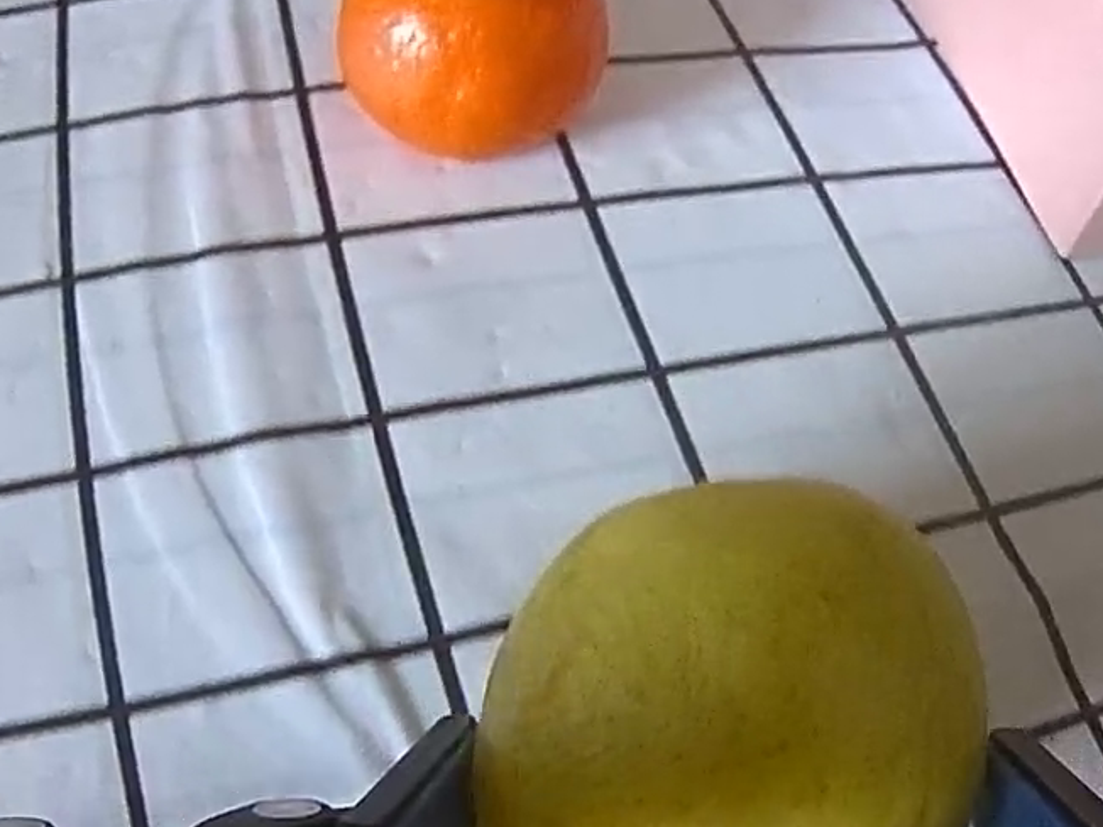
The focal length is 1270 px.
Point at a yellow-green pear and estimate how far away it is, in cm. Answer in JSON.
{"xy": [728, 755], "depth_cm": 11.5}
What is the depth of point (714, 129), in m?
0.250
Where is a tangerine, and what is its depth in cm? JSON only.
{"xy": [474, 31], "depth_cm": 20.1}
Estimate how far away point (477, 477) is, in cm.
19.3
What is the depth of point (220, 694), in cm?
16.3
